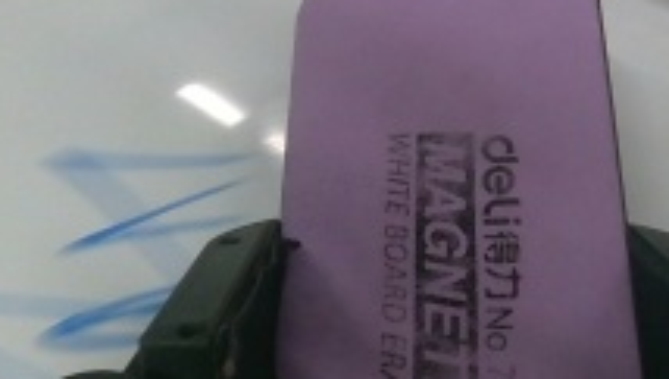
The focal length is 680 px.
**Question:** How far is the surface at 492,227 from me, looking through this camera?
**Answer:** 3.3 in

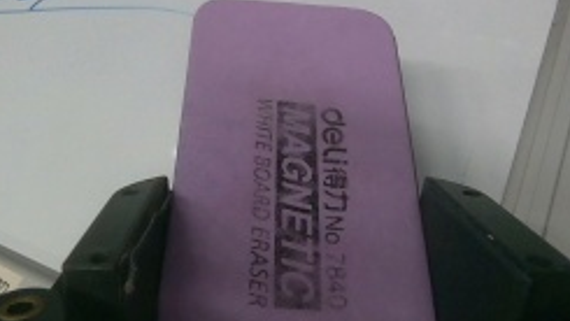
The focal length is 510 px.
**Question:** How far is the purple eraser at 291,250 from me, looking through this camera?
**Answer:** 3.4 in

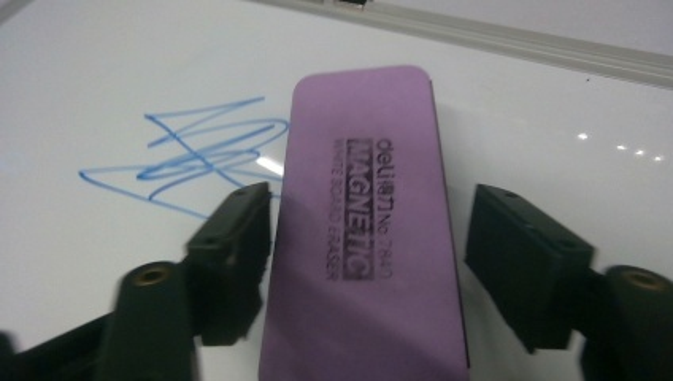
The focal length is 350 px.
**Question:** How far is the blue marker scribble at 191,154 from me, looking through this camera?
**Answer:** 6.2 in

